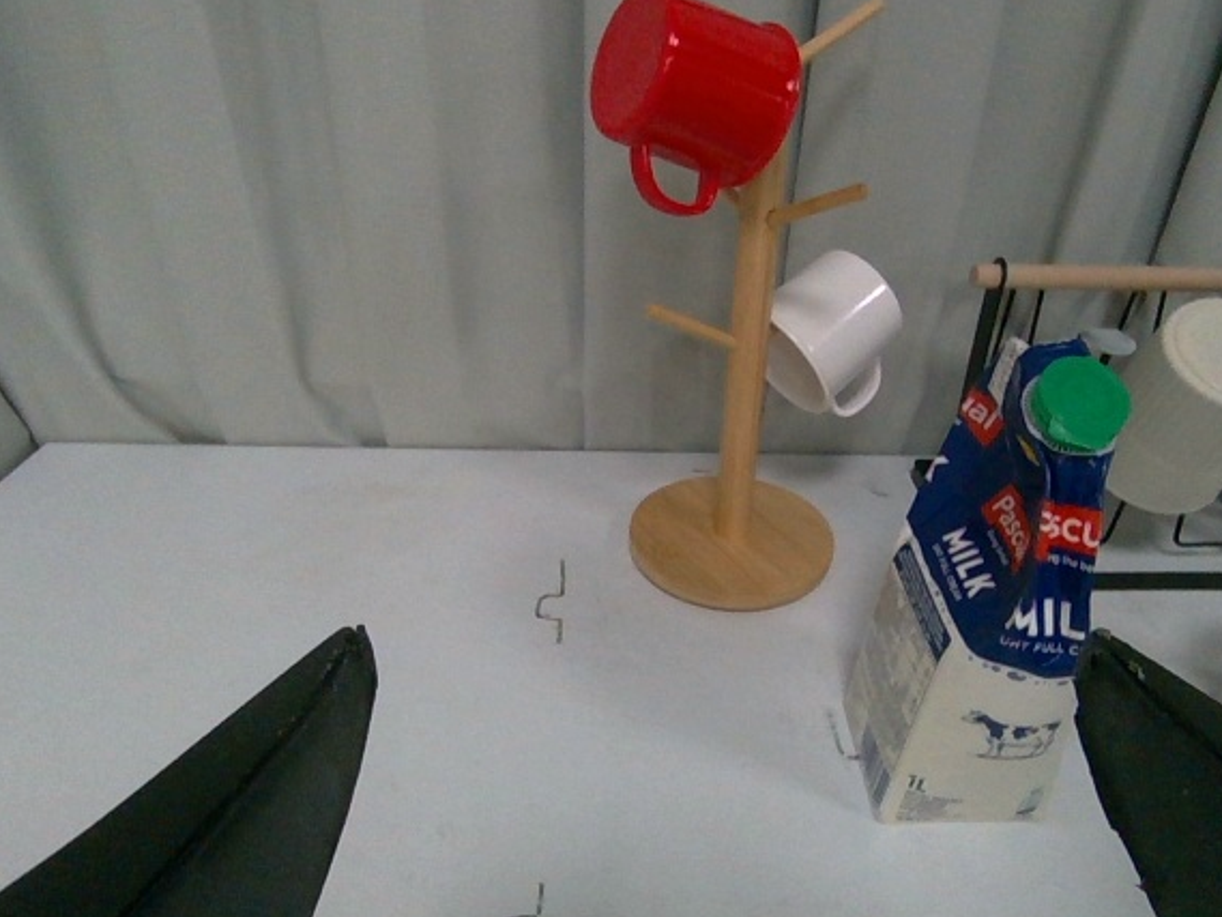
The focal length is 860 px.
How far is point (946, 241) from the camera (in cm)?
51.7
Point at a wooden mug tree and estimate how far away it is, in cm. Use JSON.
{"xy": [729, 540], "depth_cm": 51.6}
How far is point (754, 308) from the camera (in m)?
0.440
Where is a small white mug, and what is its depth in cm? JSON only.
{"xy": [834, 314], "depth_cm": 45.5}
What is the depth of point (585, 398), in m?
0.589
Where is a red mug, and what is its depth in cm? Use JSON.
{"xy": [696, 82], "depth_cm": 34.2}
